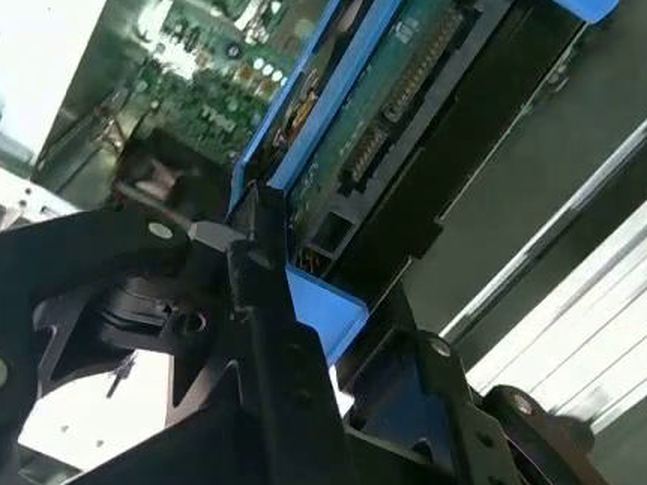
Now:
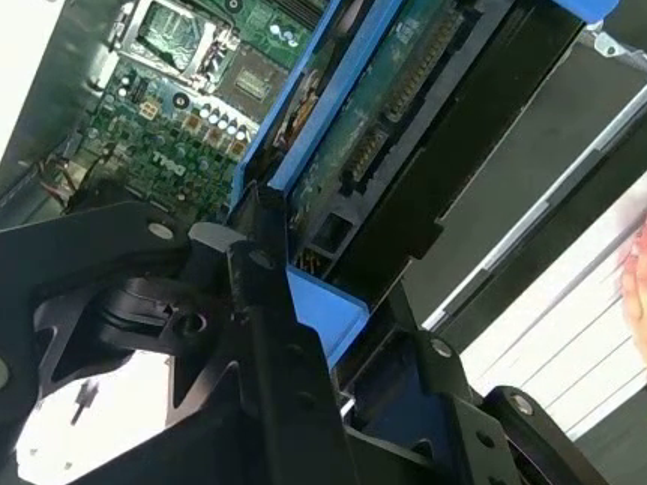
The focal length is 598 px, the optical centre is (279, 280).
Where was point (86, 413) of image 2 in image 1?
[122, 385]
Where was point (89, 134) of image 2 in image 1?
[137, 87]
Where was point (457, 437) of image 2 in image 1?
on the gripper
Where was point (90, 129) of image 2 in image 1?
[138, 82]
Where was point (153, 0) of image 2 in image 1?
out of view
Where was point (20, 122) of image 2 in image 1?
[87, 51]
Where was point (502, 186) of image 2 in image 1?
[573, 134]
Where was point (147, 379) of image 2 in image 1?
hidden
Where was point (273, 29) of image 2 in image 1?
out of view
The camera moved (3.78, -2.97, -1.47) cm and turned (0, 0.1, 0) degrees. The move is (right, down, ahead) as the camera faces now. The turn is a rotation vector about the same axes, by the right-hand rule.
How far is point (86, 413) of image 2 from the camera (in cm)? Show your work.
In image 1: (122, 385)
Lens distortion: small
Without the rotation = (122, 385) rotated by (0, -0.1, 0) degrees = (121, 385)
Parallax in x = 121 − 86 = 35 px
Pixels from centre = 121 − 279 = -158 px
Depth = (focal length × move right − pixels from centre × move ahead) ÷ parallax = (598 × 3.78 − (-158) × (-1.47)) ÷ 35 = (2260.44 − 232.26) ÷ 35 = 2028.18 ÷ 35 = 57.9 cm
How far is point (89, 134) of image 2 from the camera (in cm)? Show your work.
In image 1: (137, 87)
Lens distortion: small
Without the rotation = (137, 87) rotated by (0, -0.1, 0) degrees = (136, 87)
Parallax in x = 136 − 89 = 47 px
Pixels from centre = 136 − 279 = -143 px
Depth = (focal length × move right − pixels from centre × move ahead) ÷ parallax = (598 × 3.78 − (-143) × (-1.47)) ÷ 47 = (2260.44 − 210.21) ÷ 47 = 2050.23 ÷ 47 = 43.6 cm
